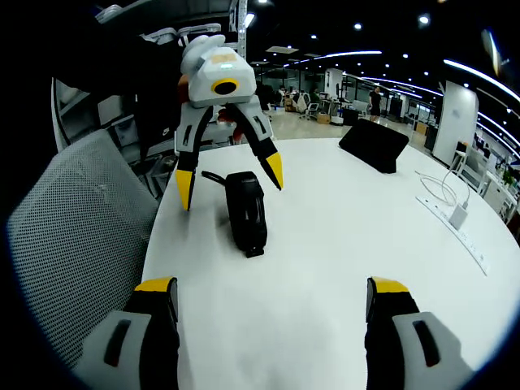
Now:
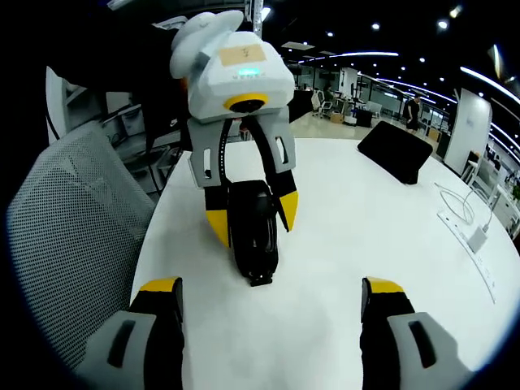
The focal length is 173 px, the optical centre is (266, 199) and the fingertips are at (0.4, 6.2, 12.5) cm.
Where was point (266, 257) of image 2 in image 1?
[257, 232]
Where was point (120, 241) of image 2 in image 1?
[127, 241]
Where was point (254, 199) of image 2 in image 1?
[245, 184]
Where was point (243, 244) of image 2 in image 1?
[237, 217]
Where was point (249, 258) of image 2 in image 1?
[243, 231]
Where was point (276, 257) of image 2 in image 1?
[265, 230]
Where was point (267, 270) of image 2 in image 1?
[260, 243]
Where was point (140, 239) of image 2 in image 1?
[147, 239]
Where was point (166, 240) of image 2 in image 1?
[170, 239]
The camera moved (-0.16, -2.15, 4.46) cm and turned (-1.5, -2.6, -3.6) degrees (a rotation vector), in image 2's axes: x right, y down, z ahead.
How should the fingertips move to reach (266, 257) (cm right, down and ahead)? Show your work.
In image 1: (257, 232)
Lens distortion: too large to triangulate
Estimated depth ~ 15.9 cm
Right of the camera ~ 0.0 cm
Down from the camera ~ 5.6 cm
From the fingertips = (right, down, depth) - fingertips = (0.0, 5.6, 15.9) - (0.4, 6.2, 12.5) = (-0.4, -0.6, 3.4) cm
Between the fingers? no
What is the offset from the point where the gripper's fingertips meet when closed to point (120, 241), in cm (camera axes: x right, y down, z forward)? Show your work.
In image 1: (127, 241)
Lens distortion: too large to triangulate
Estimated depth ~ 18.2 cm
Right of the camera ~ -21.7 cm
Down from the camera ~ 6.2 cm
From the fingertips = (right, down, depth) - fingertips = (-21.7, 6.2, 18.2) - (0.4, 6.2, 12.5) = (-22.1, 0.0, 5.7) cm
Between the fingers? no
